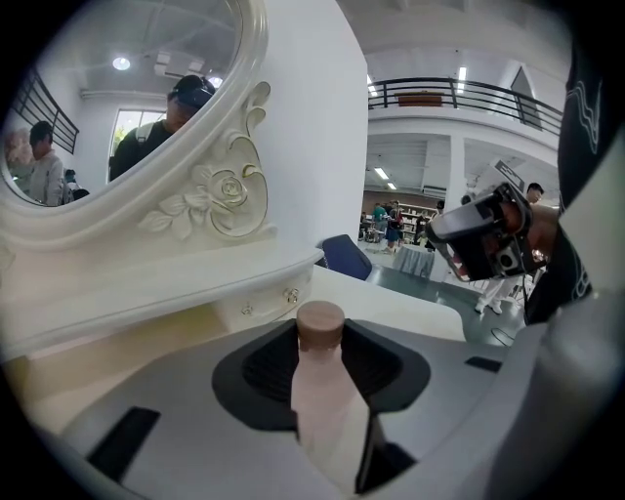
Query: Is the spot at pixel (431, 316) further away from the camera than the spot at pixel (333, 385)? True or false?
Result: true
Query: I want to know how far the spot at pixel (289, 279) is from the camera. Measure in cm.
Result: 21.2
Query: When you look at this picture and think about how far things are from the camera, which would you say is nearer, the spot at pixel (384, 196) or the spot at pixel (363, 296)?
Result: spot at pixel (363, 296)
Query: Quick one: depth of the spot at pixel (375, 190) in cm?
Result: 462.3
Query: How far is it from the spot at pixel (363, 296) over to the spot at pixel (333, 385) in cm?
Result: 20.6
